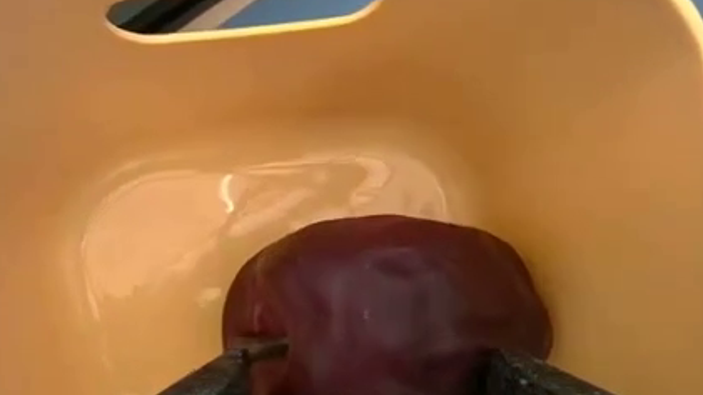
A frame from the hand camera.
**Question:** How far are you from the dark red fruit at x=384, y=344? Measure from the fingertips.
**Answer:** 0.9 centimetres

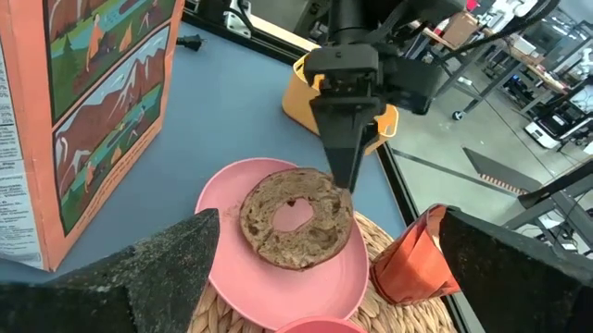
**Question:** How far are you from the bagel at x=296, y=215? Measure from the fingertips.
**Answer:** 21.1 centimetres

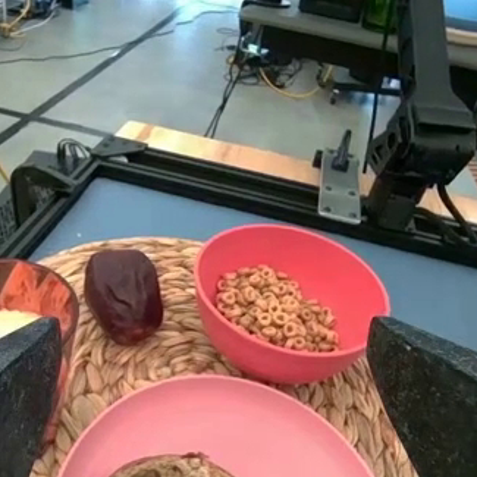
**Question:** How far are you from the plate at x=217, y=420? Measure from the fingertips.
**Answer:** 24.3 centimetres

